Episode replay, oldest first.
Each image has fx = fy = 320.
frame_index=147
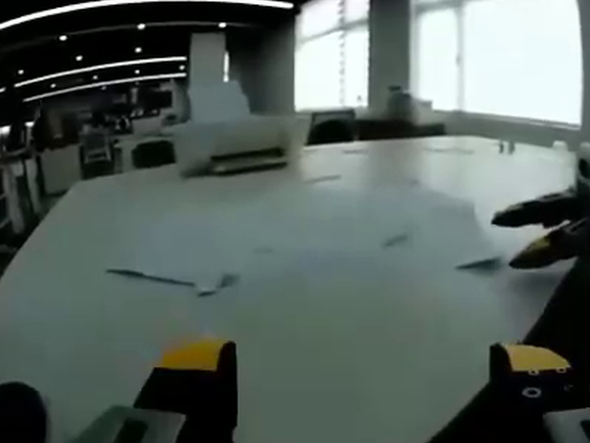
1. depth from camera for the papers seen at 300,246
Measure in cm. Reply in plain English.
Looks like 40.0 cm.
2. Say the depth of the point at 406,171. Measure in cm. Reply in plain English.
80.9 cm, roughly.
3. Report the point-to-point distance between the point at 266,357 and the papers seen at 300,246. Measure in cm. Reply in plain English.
approx 19.9 cm
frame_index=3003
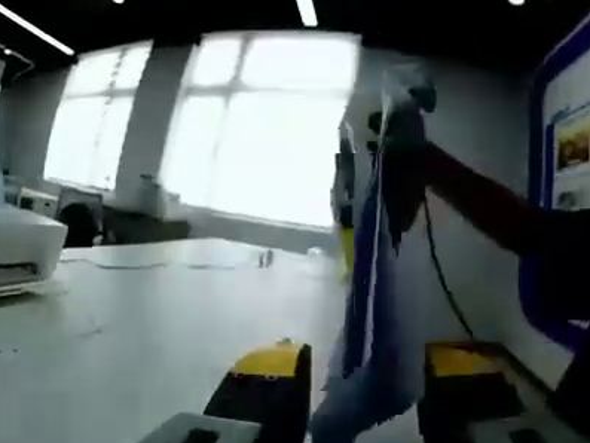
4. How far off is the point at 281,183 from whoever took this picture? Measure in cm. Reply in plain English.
About 256.9 cm.
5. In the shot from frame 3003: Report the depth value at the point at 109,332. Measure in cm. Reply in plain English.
Maybe 49.5 cm.
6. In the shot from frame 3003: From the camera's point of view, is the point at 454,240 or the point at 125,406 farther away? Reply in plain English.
The more distant is the point at 454,240.
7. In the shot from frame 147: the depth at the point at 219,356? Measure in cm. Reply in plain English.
Looks like 10.1 cm.
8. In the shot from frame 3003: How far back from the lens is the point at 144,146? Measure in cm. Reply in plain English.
It's about 290.6 cm away.
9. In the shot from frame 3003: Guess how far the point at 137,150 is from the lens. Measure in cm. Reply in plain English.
Roughly 292.7 cm.
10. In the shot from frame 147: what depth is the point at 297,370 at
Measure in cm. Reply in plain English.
Around 20.2 cm.
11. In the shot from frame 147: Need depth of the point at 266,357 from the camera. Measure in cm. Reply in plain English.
That's 21.6 cm.
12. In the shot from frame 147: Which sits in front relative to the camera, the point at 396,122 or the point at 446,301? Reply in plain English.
Pretty sure it's the point at 446,301.
